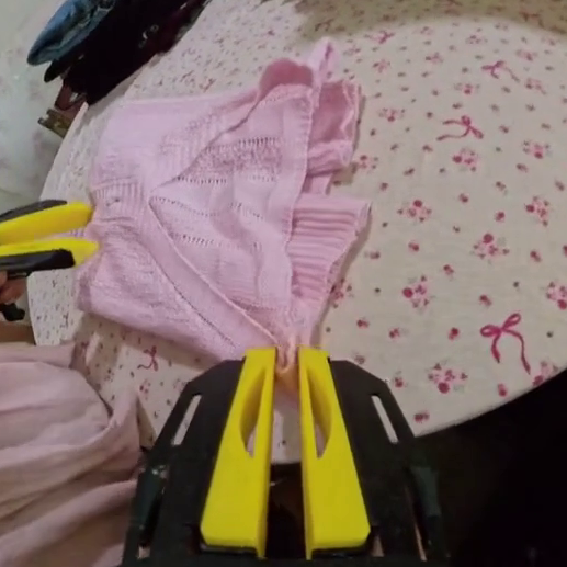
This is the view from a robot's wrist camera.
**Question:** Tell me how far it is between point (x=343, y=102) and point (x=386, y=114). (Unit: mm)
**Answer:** 38

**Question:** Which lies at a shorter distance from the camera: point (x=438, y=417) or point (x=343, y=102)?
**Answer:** point (x=438, y=417)

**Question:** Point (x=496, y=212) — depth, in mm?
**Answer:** 177

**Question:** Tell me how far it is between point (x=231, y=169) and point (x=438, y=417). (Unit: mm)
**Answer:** 252

